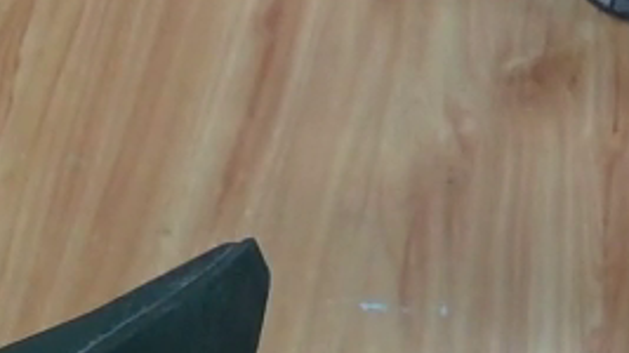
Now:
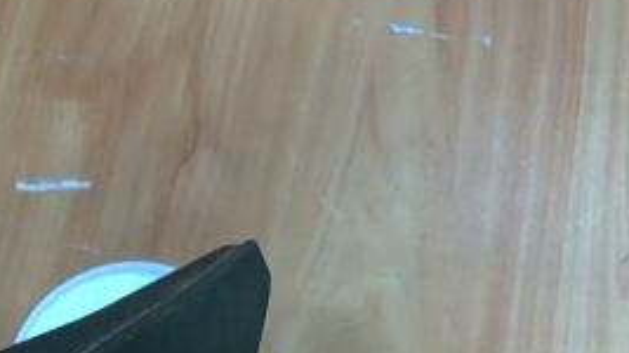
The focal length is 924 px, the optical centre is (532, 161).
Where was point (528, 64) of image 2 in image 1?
[480, 330]
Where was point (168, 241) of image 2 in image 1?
out of view
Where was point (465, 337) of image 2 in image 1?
out of view
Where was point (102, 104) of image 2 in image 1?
out of view
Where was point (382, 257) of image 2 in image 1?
out of view
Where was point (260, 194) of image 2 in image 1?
out of view
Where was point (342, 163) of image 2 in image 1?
out of view
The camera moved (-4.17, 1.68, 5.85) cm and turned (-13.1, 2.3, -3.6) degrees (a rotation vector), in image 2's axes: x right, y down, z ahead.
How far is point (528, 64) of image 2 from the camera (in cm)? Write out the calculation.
In image 1: (480, 330)
Lens distortion: small
Corrected for the turn = (480, 330) rotated by (13.1, -2.3, 3.6) degrees = (440, 112)
Parallax in x = 440 - 528 = -88 px
Pixels from centre = 440 - 532 = -92 px
Depth = (focal length * move right - pixels from centre * move ahead) / parallax = (924 * (-4.17) - (-92) * 5.85) / (-88) = (-3853.08 - (-538.2)) / (-88) = -3314.88 / (-88) = 37.7 cm
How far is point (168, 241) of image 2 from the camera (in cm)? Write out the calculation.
In image 1: out of view, so can't triangulate
Depth by eye ≈ 33.8 cm
